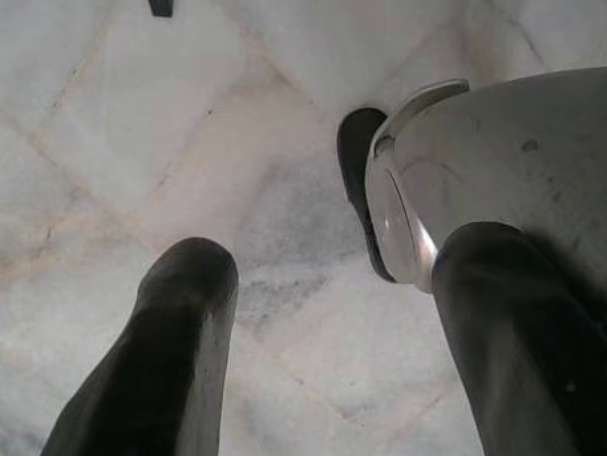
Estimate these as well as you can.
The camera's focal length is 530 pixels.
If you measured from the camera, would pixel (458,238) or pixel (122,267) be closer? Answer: pixel (458,238)
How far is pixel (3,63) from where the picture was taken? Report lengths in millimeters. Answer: 568
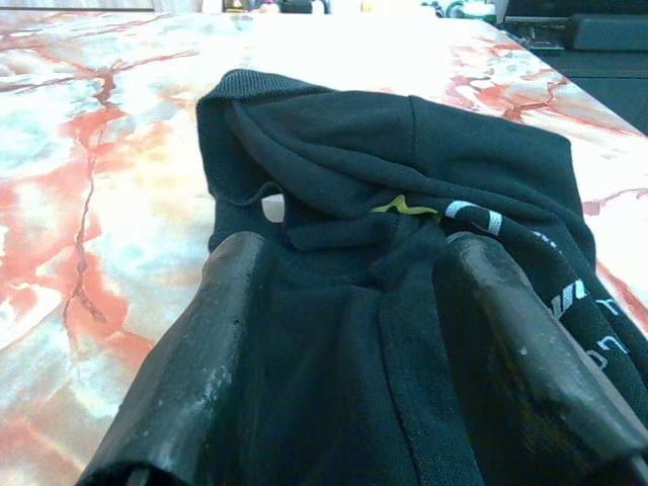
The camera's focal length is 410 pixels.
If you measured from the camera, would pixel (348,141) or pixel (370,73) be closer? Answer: pixel (348,141)
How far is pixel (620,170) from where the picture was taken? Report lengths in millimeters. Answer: 291
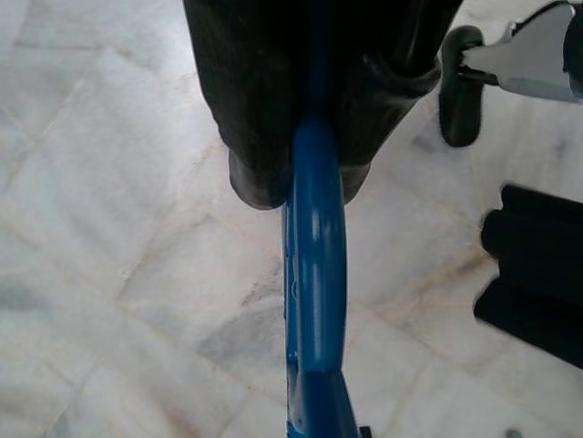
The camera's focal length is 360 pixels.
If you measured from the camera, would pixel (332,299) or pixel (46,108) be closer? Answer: pixel (332,299)
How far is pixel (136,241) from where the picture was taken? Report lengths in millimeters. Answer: 649
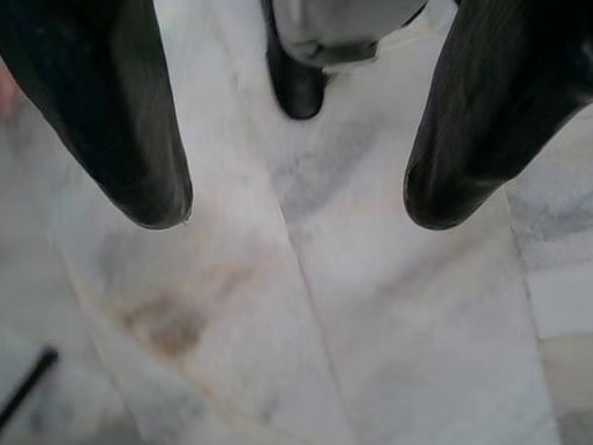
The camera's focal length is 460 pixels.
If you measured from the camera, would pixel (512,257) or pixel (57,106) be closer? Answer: pixel (57,106)
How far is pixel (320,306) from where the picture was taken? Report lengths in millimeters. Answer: 663
